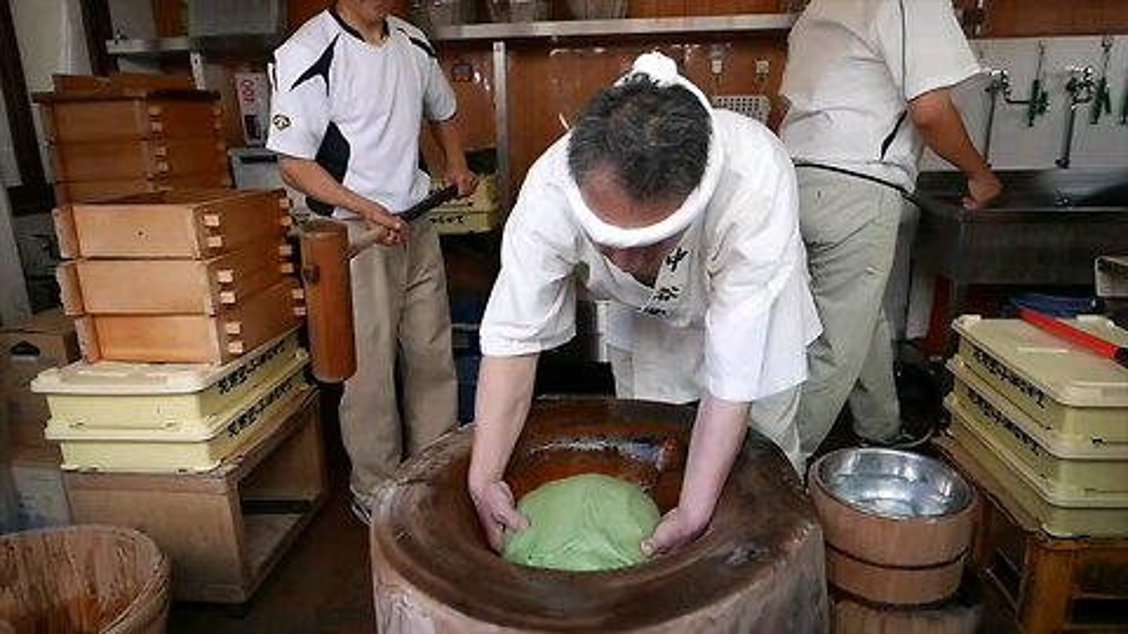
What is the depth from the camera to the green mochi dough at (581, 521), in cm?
120.8
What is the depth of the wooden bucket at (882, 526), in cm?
126.4
